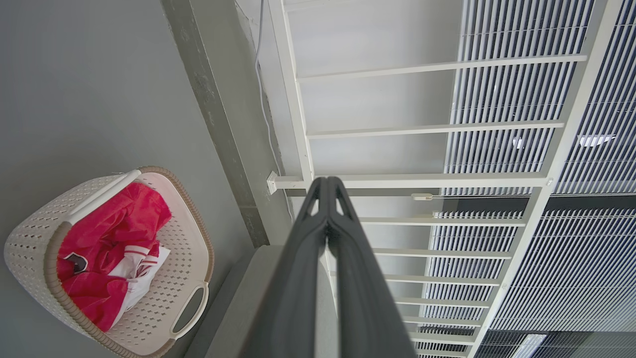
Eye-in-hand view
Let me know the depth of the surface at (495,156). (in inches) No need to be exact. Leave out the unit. 32
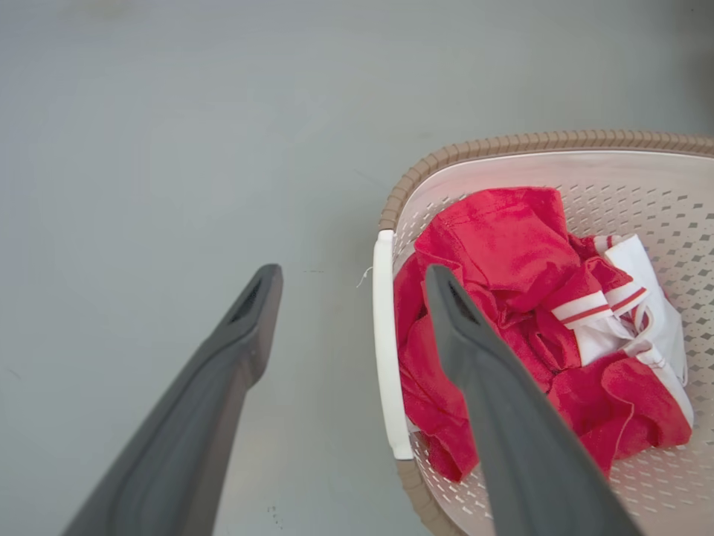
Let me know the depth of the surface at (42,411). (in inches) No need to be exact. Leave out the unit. 11
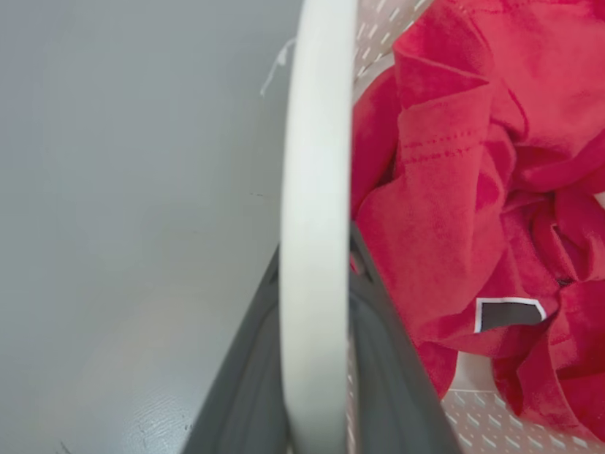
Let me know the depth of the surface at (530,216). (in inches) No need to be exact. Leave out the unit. 6
